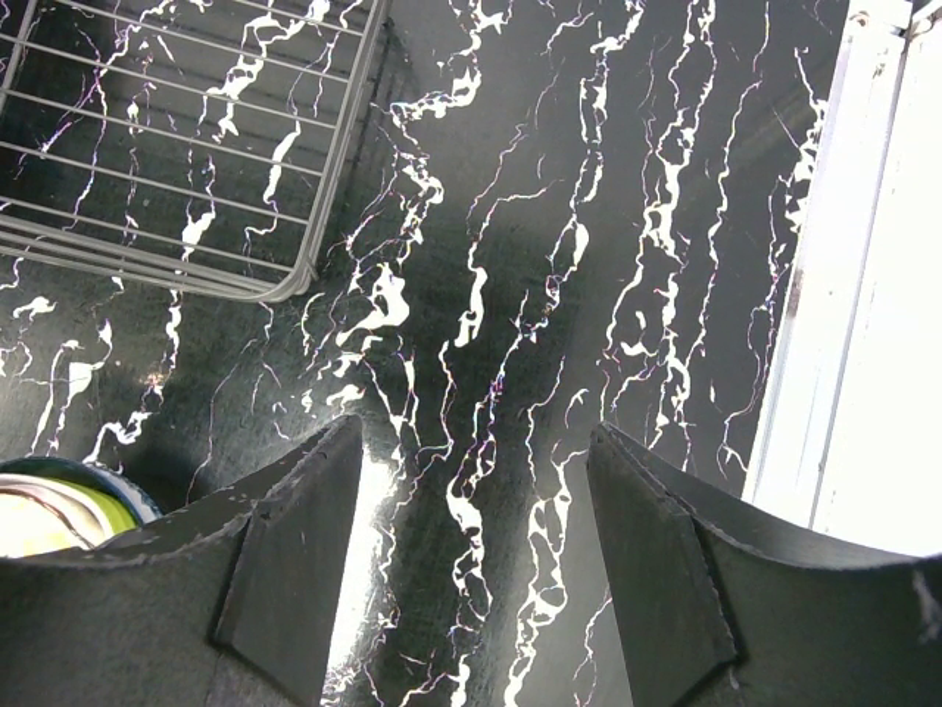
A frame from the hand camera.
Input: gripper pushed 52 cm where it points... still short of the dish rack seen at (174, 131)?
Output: Nope.
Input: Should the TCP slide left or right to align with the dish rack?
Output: Left.
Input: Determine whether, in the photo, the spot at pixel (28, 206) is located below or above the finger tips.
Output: Above.
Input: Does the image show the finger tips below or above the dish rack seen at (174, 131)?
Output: Below.
